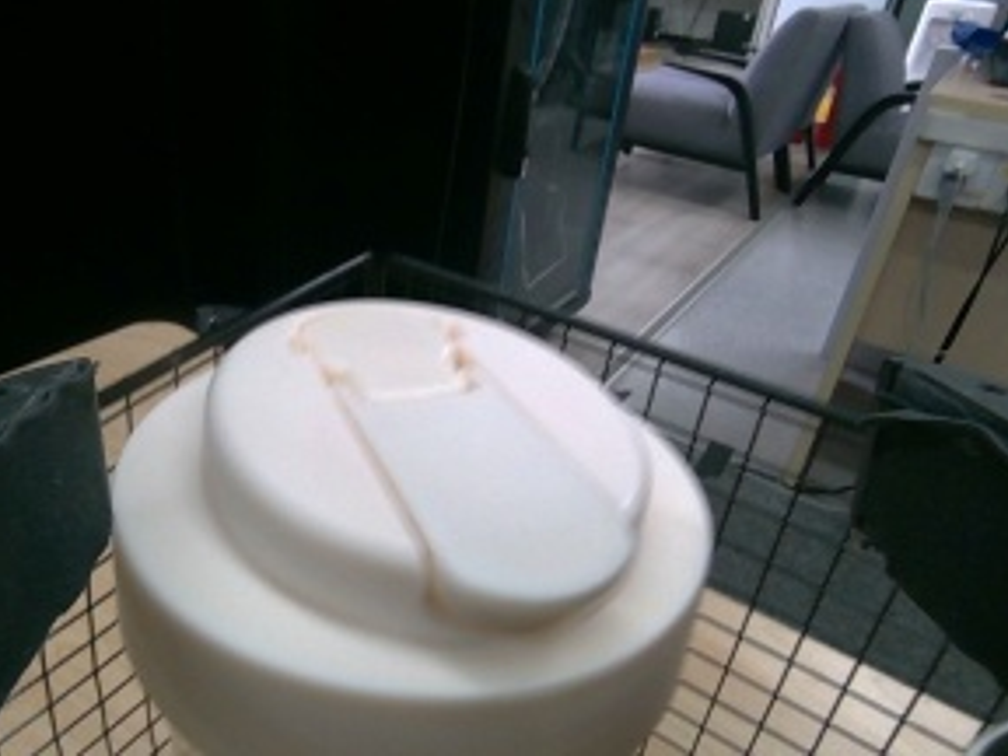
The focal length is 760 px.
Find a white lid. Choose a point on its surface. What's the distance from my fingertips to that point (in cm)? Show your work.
Where the fingertips would meet: at (475, 379), depth: about 11.2 cm
White lid: at (428, 463), depth: about 9.3 cm
Forward = object depth - fingertip depth = 9.3 - 11.2 = -1.9 cm
Right of the fingertips: about -0.7 cm
Down from the fingertips: about 0.9 cm
Total distance = sqrt(forward^2 + right^2 + down^2) = sqrt((-1.9)^2 + (-0.7)^2 + 0.9^2) = 2.2 cm
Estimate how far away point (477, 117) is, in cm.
127.3
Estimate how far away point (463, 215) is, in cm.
135.4
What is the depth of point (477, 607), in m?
0.077
